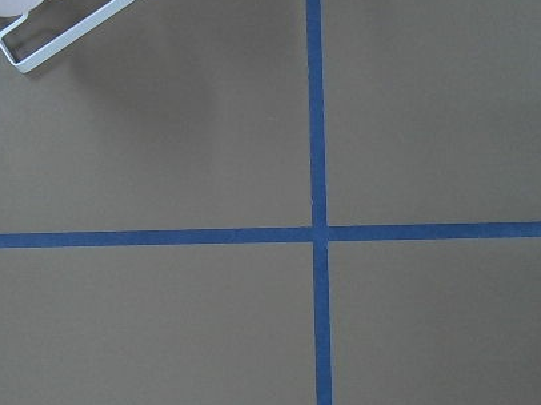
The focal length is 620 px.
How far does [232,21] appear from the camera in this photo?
17.06 inches

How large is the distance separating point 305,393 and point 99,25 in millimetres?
288

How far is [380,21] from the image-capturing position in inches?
16.94

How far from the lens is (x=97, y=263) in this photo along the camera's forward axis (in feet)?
1.34

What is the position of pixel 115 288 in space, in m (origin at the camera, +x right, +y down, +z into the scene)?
(-0.104, 0.058, 0.407)

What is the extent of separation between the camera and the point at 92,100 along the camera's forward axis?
42.8 cm

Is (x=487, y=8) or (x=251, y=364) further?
(x=487, y=8)

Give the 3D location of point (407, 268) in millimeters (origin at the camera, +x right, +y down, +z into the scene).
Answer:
(87, 43, 404)

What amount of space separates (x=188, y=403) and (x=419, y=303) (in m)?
0.16

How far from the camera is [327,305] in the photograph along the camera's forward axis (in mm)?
402

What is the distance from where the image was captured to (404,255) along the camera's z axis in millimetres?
405

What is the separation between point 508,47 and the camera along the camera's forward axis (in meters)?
0.42

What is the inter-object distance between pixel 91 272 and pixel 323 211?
0.16 meters

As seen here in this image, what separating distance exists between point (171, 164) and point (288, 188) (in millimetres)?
81

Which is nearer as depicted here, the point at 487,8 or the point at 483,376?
the point at 483,376

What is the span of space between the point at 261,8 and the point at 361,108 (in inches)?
3.84

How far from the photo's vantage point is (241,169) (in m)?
0.42

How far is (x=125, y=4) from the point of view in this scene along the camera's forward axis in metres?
0.44

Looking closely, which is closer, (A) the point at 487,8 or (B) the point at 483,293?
(B) the point at 483,293

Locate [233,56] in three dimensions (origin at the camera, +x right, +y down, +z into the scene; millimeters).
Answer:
(-25, -99, 429)

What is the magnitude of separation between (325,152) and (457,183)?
87 mm
